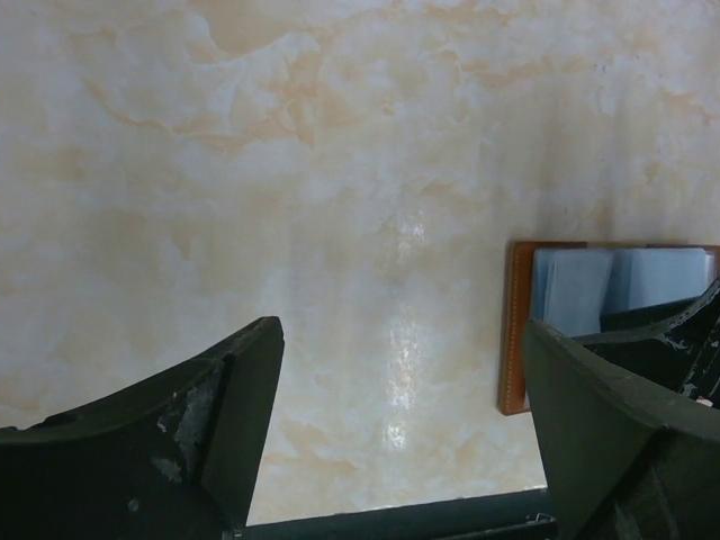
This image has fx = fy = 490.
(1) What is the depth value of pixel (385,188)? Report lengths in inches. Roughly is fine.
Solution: Looks like 10 in.
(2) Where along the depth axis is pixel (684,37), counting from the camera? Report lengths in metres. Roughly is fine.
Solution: About 0.30 m from the camera.
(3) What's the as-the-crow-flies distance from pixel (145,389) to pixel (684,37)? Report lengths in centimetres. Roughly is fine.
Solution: Estimated: 37 cm.
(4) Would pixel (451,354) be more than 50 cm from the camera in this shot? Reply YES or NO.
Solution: NO
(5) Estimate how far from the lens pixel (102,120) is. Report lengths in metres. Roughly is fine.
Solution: Somewhere near 0.21 m.
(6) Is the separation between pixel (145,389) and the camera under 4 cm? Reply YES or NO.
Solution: NO
